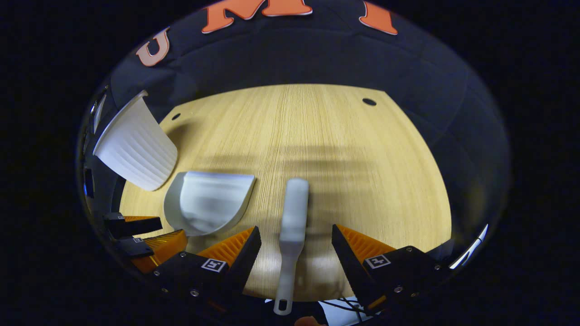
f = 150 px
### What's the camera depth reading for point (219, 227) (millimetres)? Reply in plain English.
Point (219, 227) sits 206 mm from the camera.

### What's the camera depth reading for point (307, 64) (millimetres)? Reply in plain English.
Point (307, 64) sits 341 mm from the camera.

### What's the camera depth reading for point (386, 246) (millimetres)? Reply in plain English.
Point (386, 246) sits 83 mm from the camera.

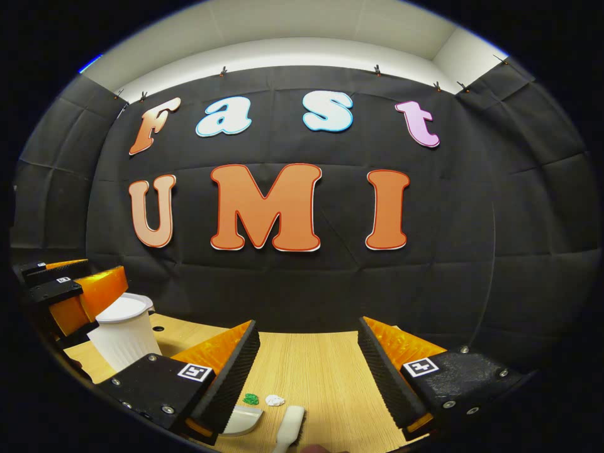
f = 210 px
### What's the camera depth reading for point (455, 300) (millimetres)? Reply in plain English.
Point (455, 300) sits 557 mm from the camera.

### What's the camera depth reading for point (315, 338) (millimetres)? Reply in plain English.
Point (315, 338) sits 577 mm from the camera.

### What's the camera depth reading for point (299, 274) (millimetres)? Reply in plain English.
Point (299, 274) sits 582 mm from the camera.

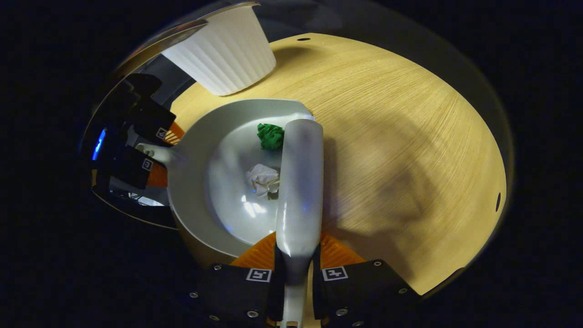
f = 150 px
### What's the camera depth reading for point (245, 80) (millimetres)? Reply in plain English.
Point (245, 80) sits 235 mm from the camera.

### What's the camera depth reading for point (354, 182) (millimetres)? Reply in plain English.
Point (354, 182) sits 154 mm from the camera.

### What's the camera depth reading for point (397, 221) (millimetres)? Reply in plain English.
Point (397, 221) sits 129 mm from the camera.

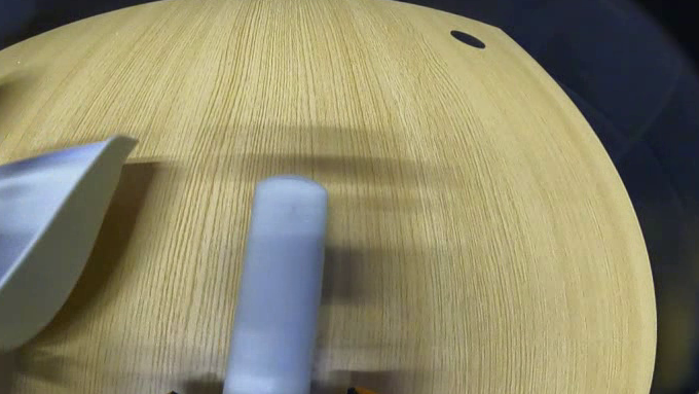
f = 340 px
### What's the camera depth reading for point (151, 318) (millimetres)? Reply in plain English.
Point (151, 318) sits 140 mm from the camera.

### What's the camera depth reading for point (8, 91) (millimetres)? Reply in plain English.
Point (8, 91) sits 233 mm from the camera.

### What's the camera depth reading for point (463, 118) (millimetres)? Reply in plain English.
Point (463, 118) sits 282 mm from the camera.

